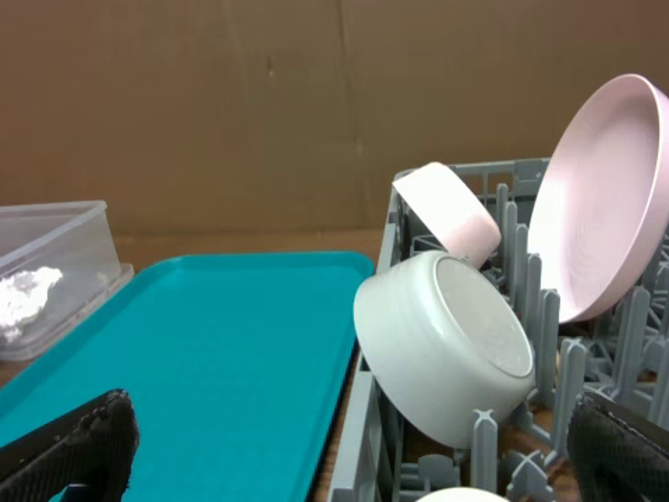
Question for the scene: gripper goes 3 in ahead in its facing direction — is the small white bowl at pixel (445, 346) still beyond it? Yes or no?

yes

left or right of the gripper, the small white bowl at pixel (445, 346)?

right

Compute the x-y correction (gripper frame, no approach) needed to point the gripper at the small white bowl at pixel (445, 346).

right 1.8 in, then down 2.5 in

